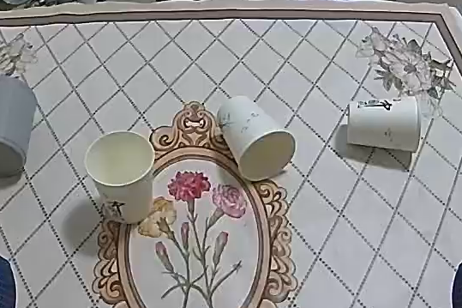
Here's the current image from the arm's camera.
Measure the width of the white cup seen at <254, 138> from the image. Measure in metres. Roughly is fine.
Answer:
Approx. 0.06 metres.
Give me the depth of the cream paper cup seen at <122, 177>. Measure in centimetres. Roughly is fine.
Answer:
Approx. 53 centimetres.
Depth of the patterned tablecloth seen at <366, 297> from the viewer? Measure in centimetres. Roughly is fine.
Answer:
Approx. 52 centimetres.
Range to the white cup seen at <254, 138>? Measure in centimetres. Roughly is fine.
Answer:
Approx. 58 centimetres.
